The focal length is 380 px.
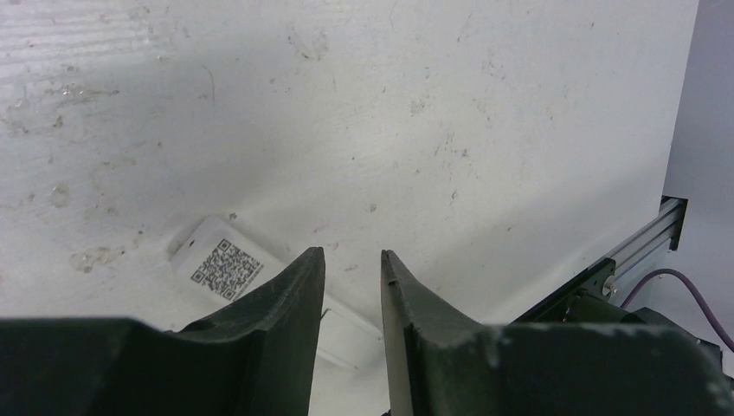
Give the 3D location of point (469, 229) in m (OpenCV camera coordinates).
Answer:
(0.090, 0.014, 0.322)

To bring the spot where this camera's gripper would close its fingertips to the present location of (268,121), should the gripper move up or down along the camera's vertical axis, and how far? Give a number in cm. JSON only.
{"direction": "up", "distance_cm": 6.6}

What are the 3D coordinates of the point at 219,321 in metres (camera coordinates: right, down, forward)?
(-0.029, 0.022, 0.075)

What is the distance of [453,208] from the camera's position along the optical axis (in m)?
0.304

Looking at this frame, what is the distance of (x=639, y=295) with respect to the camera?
1.990 feet

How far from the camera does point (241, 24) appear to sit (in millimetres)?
183

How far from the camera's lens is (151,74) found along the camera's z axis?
169 mm

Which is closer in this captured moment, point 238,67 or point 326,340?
point 238,67

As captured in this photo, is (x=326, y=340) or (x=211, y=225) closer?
(x=211, y=225)

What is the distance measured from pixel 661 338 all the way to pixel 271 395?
0.201 ft

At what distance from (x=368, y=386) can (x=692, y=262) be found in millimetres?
607

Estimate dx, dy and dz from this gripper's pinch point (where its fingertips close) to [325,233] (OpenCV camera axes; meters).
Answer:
(-0.020, -0.003, 0.095)

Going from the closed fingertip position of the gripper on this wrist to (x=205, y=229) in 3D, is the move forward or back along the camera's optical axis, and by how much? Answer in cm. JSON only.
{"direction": "forward", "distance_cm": 4.2}

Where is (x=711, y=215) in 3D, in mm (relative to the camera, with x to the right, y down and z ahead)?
(524, 4, 559)

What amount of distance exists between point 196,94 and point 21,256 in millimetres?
104

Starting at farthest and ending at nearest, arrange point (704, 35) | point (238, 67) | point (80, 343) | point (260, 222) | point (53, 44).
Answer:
point (704, 35) → point (260, 222) → point (238, 67) → point (53, 44) → point (80, 343)

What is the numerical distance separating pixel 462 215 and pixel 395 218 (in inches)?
2.82

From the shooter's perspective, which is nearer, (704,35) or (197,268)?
(197,268)

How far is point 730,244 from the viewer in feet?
1.807

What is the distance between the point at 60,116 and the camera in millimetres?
156

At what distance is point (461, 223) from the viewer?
314 mm

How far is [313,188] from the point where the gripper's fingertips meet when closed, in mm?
90

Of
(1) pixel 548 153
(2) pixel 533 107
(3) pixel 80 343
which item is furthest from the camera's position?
(1) pixel 548 153

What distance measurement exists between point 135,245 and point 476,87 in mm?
245

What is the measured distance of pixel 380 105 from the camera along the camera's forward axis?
23.9cm

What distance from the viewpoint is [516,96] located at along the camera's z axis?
0.307 metres

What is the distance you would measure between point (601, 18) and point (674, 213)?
41.0 cm
